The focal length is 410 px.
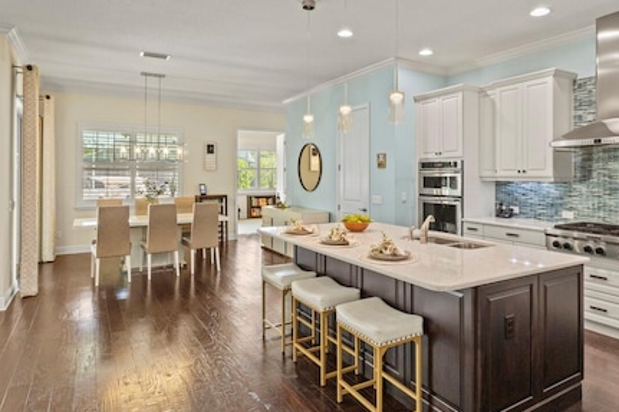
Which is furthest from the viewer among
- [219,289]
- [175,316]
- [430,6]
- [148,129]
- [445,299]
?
[148,129]

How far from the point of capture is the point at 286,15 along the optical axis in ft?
12.2

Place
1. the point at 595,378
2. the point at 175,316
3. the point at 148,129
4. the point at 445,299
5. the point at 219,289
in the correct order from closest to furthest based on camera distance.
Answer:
the point at 445,299, the point at 595,378, the point at 175,316, the point at 219,289, the point at 148,129

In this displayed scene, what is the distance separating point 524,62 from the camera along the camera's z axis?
4.53 metres

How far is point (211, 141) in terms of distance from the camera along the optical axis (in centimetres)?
851

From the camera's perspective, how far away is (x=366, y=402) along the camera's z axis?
237 centimetres

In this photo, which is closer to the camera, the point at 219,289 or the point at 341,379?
the point at 341,379

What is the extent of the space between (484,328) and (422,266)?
0.43 m

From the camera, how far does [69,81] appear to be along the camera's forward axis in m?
6.91

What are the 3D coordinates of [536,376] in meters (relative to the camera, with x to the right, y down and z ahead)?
(1.28, 0.95, 2.34)

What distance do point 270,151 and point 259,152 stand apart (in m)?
0.37

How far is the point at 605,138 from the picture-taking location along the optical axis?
3.30 meters

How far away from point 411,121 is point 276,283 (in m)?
3.00

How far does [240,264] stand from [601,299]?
466 cm

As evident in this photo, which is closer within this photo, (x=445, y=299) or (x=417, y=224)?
(x=445, y=299)

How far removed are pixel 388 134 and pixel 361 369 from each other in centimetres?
320

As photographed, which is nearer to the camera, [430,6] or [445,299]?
[445,299]

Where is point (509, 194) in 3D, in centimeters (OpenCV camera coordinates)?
(243, -15, 485)

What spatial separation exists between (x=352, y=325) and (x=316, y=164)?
487cm

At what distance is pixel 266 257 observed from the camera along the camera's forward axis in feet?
22.8

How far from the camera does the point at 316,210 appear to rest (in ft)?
23.1

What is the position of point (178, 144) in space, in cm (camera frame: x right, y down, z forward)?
(-253, -124, 822)

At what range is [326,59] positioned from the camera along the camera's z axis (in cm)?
519
